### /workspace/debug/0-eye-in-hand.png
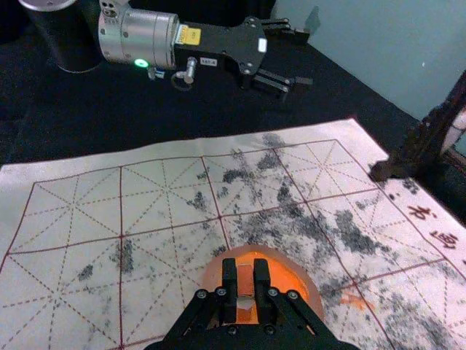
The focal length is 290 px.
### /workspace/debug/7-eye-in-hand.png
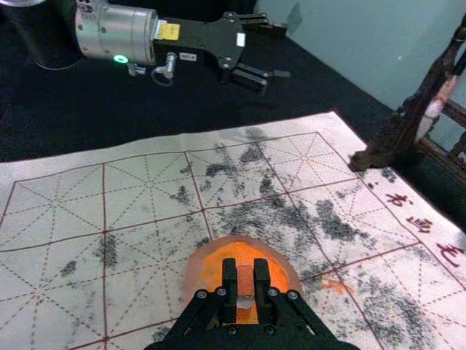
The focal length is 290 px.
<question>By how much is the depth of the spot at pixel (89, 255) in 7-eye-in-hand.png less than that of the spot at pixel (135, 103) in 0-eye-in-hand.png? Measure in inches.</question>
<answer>7.9 inches</answer>
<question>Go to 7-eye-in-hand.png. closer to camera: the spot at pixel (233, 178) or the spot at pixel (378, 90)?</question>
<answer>The spot at pixel (233, 178)</answer>
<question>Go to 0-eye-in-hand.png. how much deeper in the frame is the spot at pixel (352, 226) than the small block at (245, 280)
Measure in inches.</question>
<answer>5.4 inches</answer>
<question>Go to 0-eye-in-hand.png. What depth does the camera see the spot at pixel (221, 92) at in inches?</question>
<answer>19.6 inches</answer>
